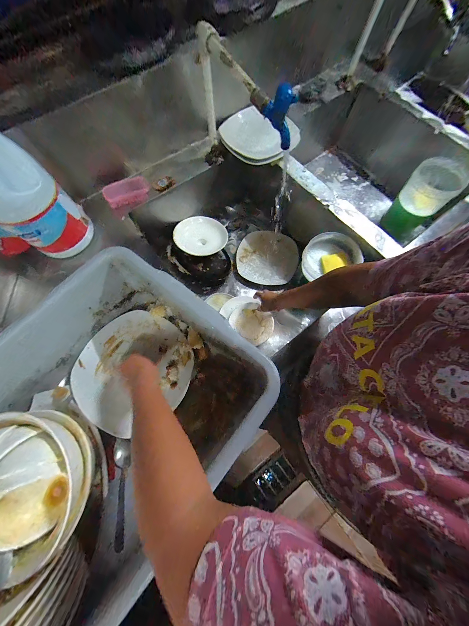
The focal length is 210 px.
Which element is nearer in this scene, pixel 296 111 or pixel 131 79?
pixel 131 79

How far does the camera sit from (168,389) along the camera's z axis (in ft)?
1.481

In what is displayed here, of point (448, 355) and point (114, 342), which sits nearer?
point (448, 355)

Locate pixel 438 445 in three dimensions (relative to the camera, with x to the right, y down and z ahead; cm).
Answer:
(14.1, 9.1, 14.6)

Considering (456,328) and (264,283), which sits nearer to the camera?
(456,328)

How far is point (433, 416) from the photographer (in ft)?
0.552

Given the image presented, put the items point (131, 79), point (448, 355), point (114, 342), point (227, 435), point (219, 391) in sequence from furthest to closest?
point (131, 79)
point (114, 342)
point (219, 391)
point (227, 435)
point (448, 355)

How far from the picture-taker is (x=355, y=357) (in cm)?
24.9

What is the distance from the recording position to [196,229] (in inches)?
31.68

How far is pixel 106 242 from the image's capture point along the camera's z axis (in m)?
0.634

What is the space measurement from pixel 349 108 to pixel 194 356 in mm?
1162

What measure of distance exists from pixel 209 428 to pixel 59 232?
58.6cm

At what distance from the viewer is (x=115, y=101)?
62.4 cm

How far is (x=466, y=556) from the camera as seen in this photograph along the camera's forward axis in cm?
10.6

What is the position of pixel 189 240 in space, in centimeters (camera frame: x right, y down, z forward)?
(-16.6, -26.8, 78.4)

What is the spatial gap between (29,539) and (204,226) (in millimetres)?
860

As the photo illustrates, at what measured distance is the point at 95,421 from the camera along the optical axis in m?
0.419

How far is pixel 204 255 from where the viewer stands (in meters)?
0.769

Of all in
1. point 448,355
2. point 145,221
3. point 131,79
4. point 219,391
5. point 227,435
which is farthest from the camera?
point 145,221

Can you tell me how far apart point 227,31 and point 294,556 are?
3.065 ft

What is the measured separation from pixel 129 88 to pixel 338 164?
977 millimetres

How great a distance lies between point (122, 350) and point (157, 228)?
1.768 feet

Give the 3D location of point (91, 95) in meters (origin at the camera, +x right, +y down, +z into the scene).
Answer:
(-0.410, -0.624, 0.609)
